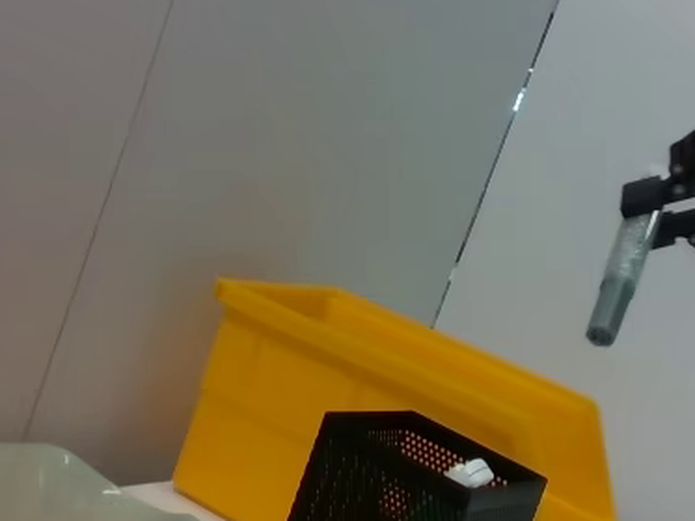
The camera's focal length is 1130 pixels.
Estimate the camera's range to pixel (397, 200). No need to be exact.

799mm

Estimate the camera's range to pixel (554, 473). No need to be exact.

651mm

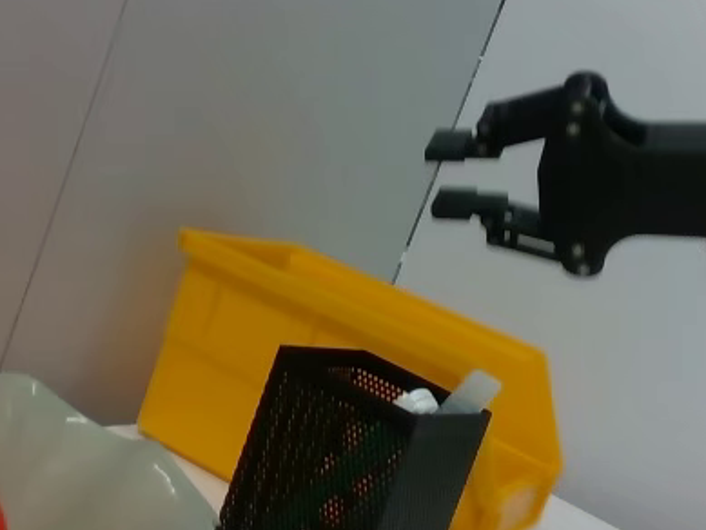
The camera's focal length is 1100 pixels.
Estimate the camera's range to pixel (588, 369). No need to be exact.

876mm

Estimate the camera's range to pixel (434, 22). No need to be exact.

826mm

